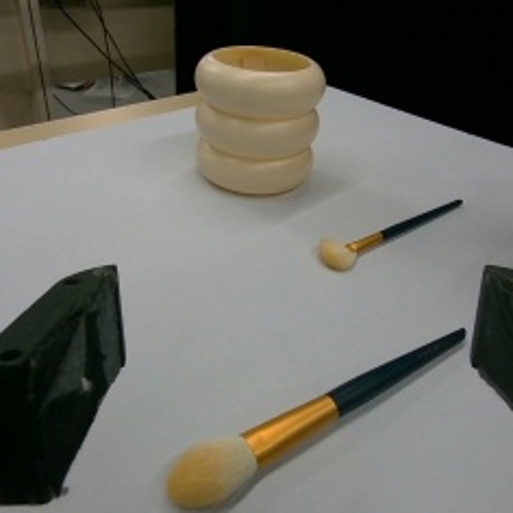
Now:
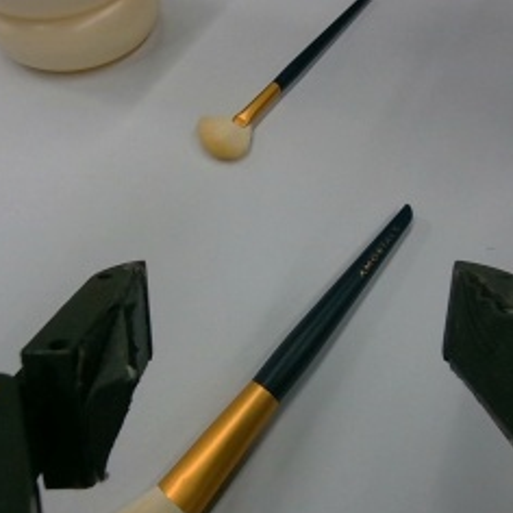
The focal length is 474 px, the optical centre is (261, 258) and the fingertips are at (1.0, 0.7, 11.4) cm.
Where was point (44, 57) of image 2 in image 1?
[225, 179]
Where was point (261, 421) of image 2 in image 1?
[324, 424]
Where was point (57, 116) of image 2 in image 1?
[222, 215]
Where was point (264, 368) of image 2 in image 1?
[334, 389]
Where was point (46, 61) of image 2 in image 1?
[225, 182]
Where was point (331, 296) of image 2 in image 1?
[393, 363]
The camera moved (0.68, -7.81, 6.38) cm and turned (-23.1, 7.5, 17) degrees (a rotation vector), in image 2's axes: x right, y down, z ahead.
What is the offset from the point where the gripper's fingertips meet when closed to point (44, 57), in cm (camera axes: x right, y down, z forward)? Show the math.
Same point in image 1: (225, 179)
Lens distortion: small
Corrected for the turn = (225, 179) rotated by (23.1, -7.5, -17) degrees = (92, -18)
Disparity in y = -18 − 57 = -75 px
Pixels from centre = -18 − 258 = -276 px
Depth = (focal length × move down − pixels from centre × move ahead) ÷ disparity = (474 × (-7.81) − (-276) × 6.38) ÷ (-75) = (-3701.94 − (-1760.88)) ÷ (-75) = -1941.06 ÷ (-75) = 25.9 cm
Right of the camera ≈ -12.0 cm
Down from the camera ≈ -11.1 cm
From the fingertips = (right, down, depth) − fingertips = (-12.0, -11.1, 25.9) − (1.0, 0.7, 11.4) = (-13.0, -11.8, 14.5) cm
If I closed now, would that point be between the fingertips? no
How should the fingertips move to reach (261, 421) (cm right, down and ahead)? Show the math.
Same point in image 1: (324, 424)
Lens distortion: small
Corrected for the turn = (324, 424) rotated by (23.1, -7.5, -17) degrees = (276, 213)
Disparity in y = 213 − 421 = -208 px
Pixels from centre = 213 − 258 = -45 px
Depth = (focal length × move down − pixels from centre × move ahead) ÷ disparity = (474 × (-7.81) − (-45) × 6.38) ÷ (-208) = (-3701.94 − (-287.1)) ÷ (-208) = -3414.84 ÷ (-208) = 16.4 cm
Right of the camera = (x − centre x) × depth ÷ focal length = (261 − 261) × 16.4 ÷ 474 = 0.0 cm
Down from the camera = (y − centre y) × depth ÷ focal length = (421 − 258) × 16.4 ÷ 474 = 5.6 cm
From the fingertips = (right, down, depth) − fingertips = (0.0, 5.6, 16.4) − (1.0, 0.7, 11.4) = (-1.0, 4.9, 5.0) cm
If I closed now, would that point be between the fingertips? no
